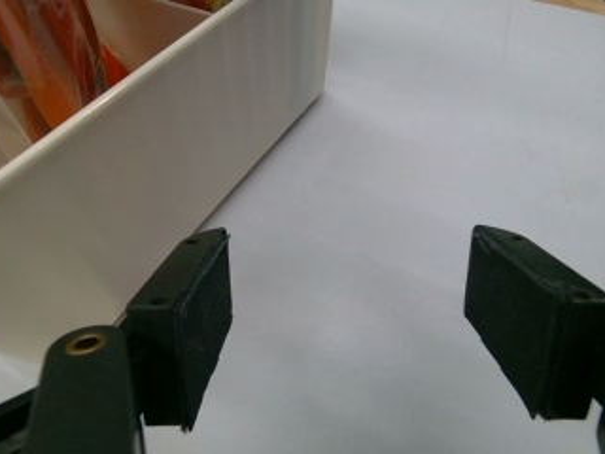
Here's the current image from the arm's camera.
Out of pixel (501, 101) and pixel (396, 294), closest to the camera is pixel (396, 294).
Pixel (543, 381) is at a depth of 7.1 centimeters.
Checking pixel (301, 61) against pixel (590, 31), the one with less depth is pixel (301, 61).
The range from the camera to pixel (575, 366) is 6.8 centimeters.
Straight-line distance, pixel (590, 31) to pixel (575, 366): 34.0 centimeters.
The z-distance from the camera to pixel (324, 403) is 15.1 centimeters.
